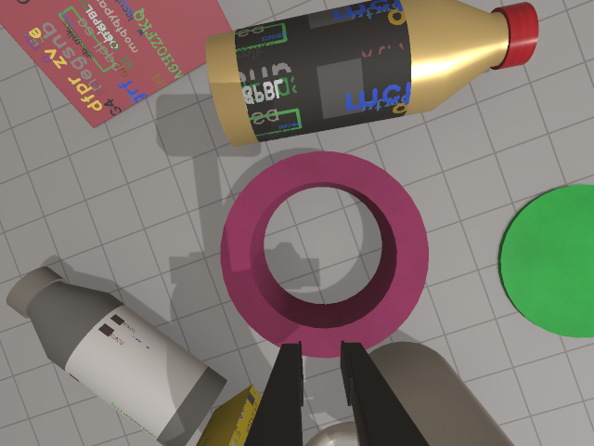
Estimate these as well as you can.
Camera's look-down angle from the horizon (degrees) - 85°
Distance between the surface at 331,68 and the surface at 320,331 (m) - 0.131 m
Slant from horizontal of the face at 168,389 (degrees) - 35°
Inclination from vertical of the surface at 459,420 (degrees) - 0°
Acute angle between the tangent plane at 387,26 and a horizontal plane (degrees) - 11°
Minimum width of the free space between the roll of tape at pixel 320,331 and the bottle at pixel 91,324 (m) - 0.047 m
